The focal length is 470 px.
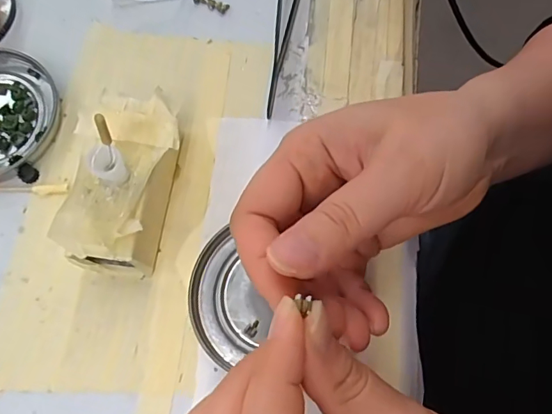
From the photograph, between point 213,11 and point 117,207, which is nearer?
point 117,207

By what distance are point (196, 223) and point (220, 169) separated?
3.1 cm

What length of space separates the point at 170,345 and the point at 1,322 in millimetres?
81

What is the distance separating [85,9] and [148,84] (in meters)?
0.069

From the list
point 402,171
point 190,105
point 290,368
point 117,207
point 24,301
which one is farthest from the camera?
point 190,105

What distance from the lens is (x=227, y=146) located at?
0.258 metres

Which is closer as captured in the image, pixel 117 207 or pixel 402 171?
pixel 402 171

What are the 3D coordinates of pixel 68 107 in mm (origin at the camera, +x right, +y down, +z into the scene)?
(-114, -55, 271)

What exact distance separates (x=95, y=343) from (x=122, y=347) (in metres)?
0.013

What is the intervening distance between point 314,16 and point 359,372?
0.214 meters

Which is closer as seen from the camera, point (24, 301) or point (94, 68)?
point (24, 301)

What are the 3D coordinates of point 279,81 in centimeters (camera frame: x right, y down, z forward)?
(0.2, -7.3, 27.0)

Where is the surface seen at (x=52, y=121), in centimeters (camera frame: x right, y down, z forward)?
(-12.1, -4.7, 26.8)

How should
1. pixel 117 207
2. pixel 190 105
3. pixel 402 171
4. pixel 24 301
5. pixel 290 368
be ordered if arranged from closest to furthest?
pixel 290 368 < pixel 402 171 < pixel 117 207 < pixel 24 301 < pixel 190 105

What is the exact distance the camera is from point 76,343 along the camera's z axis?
0.767ft

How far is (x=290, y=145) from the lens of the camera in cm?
17.9

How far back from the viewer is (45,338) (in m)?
0.235

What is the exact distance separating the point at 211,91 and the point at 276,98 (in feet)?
0.122

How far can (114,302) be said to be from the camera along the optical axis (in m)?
0.238

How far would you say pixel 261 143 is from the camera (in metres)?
0.258

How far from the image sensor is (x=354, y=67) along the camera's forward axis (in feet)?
0.887

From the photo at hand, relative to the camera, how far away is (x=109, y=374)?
0.228 m

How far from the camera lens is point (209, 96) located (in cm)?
26.8
